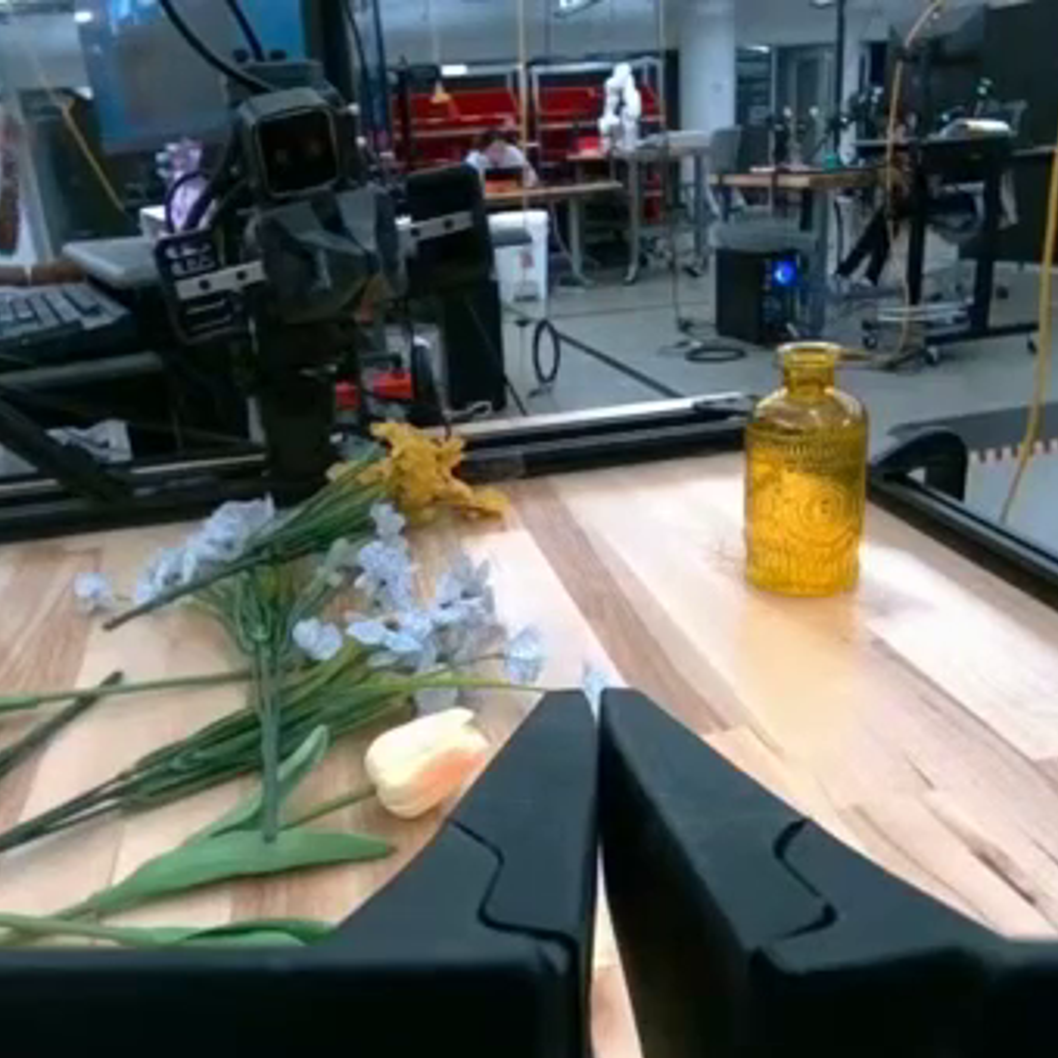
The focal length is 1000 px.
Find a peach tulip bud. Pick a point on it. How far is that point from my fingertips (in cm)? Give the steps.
Where the fingertips would meet: pixel (595, 736), depth ≈ 10.9 cm
Peach tulip bud: pixel (427, 751), depth ≈ 37.6 cm
Ahead = object depth - fingertip depth = 37.6 - 10.9 = 26.7 cm
Right of the fingertips ≈ -3.7 cm
Down from the fingertips ≈ 5.1 cm
Straight-line distance = √(ahead² + right² + down²) = √(26.7² + (-3.7)² + 5.1²) = 27.4 cm
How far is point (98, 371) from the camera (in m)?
1.034
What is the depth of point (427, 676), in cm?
43.6
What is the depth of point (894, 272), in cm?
505.8
